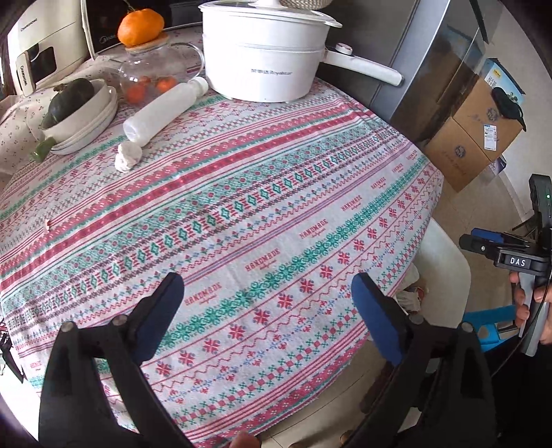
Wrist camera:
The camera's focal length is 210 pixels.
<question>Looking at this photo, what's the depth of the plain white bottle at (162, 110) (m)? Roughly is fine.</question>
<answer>around 0.26 meters</answer>
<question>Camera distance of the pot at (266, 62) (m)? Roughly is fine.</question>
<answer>around 0.25 meters</answer>
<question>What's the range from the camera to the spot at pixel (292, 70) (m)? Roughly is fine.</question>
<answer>around 0.28 meters</answer>
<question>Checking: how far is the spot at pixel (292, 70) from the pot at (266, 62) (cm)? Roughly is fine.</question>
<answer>around 5 centimeters</answer>
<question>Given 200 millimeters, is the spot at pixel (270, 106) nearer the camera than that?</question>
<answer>no</answer>
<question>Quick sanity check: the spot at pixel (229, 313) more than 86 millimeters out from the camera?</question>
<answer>yes</answer>
